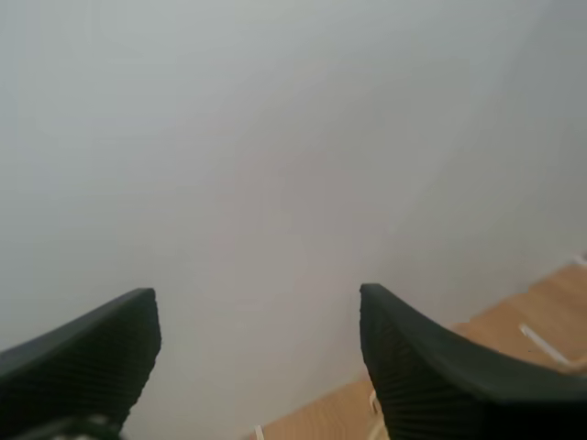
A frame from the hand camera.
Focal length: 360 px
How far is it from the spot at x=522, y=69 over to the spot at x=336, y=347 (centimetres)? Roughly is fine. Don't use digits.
Forty-seven centimetres.
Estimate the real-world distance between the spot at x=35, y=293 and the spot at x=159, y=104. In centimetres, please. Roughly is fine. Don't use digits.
Twenty-five centimetres.
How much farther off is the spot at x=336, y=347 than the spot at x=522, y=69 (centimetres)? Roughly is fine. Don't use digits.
Twelve centimetres.
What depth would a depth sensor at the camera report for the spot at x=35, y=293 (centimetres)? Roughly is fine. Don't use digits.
Thirty-nine centimetres.
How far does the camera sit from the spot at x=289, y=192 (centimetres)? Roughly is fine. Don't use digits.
Forty-three centimetres.
